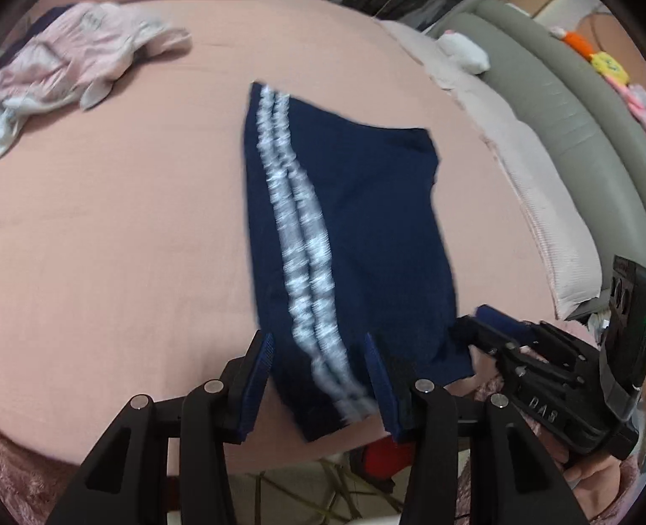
**Using depth, how far is the surface at (313, 163) from the surface at (106, 270)?
a. 116 mm
b. 178 mm**
b

**Using depth, how far is the surface at (195, 154) from the surface at (231, 226)?
a. 126 mm
b. 211 mm
c. 75 mm**
c

**Using depth, how far is the surface at (274, 255) from the surface at (382, 181)?
a. 254 mm
b. 135 mm**
b

